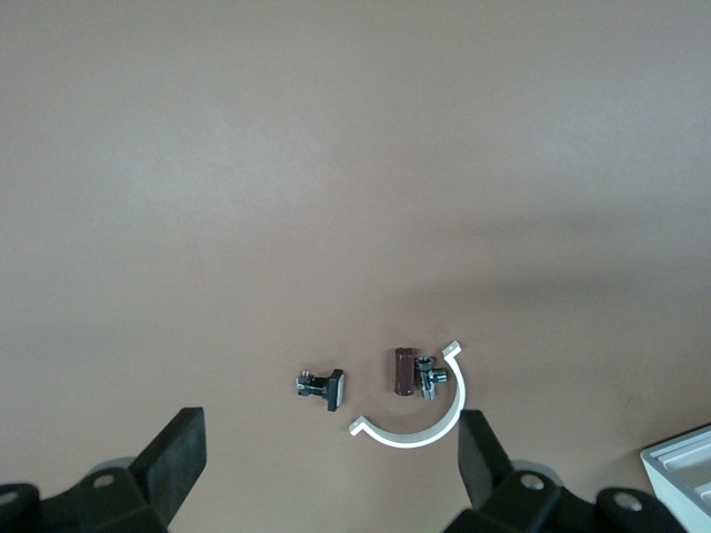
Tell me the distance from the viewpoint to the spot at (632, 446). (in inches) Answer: 24.9 in
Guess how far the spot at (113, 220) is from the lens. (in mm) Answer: 582 mm
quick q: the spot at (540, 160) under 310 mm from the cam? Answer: no
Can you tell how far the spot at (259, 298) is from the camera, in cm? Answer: 59.9 cm
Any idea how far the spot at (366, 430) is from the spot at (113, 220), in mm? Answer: 454 mm
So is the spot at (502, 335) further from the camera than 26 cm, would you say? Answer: yes
